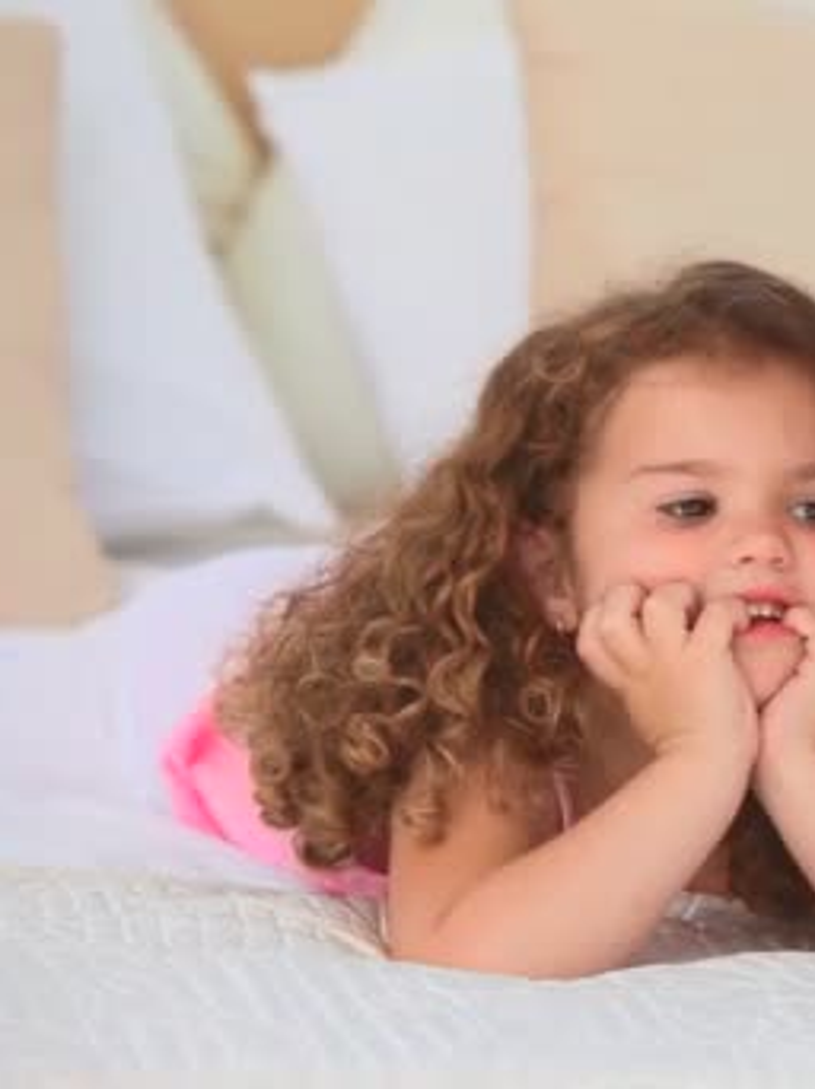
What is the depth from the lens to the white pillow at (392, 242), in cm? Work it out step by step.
Edge pixels: (350, 52), (444, 442)
Real span parallel to the image plane ≈ 22.1 cm
Span in the image = √((444 − 350)² + (442 − 52)²) = 401 px
Focal length ≈ 4590 px
Distance from the camera = focal length × real span ÷ span in the image = 4590 × 22.1 ÷ 401 = 253.0 cm
